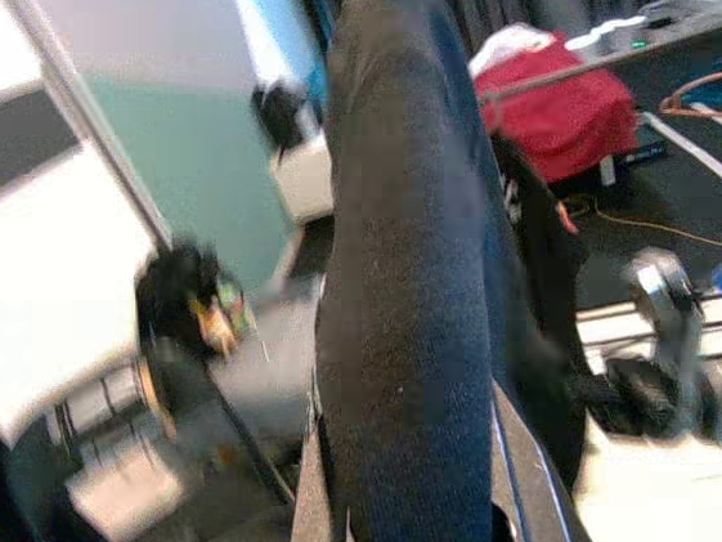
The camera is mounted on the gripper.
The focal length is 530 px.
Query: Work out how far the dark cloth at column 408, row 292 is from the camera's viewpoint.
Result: The depth is 7.6cm.
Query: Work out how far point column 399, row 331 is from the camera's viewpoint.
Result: The depth is 7.2cm.
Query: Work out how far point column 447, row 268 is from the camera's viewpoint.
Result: The depth is 8.0cm.
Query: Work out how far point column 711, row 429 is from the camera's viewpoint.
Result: The depth is 40.8cm.
